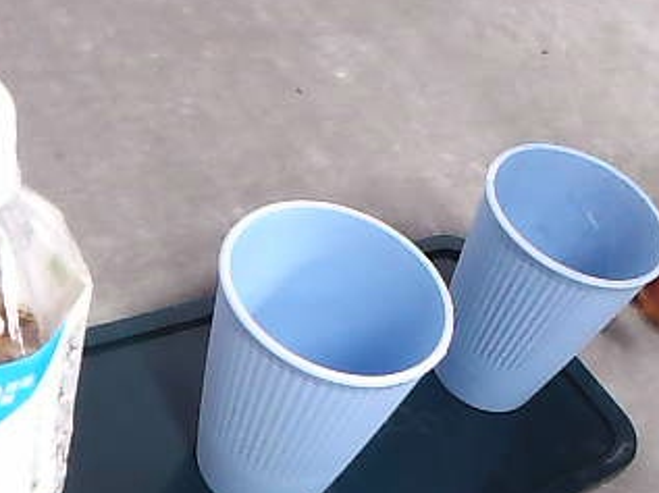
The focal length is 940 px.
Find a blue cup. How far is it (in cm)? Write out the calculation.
Pixel: (566, 240)
Opposite edges: (477, 219), (591, 337)
Size in the image = sqrt((591 - 477)**2 + (337 - 219)**2) = 164 px
Physical size ~ 7.3 cm
Depth = focal length * physical size / size in the image = 940 * 7.3 / 164 = 41.8 cm
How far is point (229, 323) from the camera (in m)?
0.303
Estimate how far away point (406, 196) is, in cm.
55.5
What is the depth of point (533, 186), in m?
0.426
